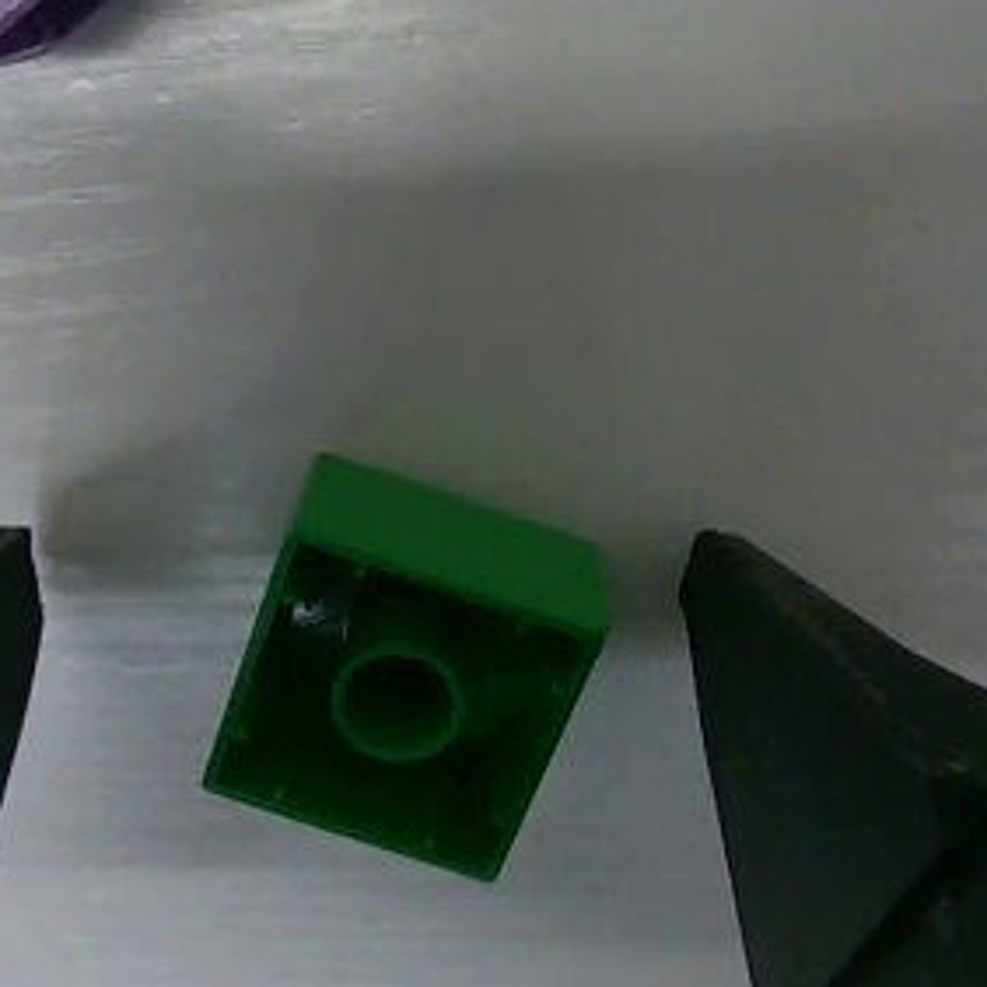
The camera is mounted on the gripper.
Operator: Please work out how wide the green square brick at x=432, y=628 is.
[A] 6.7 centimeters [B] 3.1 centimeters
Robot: B
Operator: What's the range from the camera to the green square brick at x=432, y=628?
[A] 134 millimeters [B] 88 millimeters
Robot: A
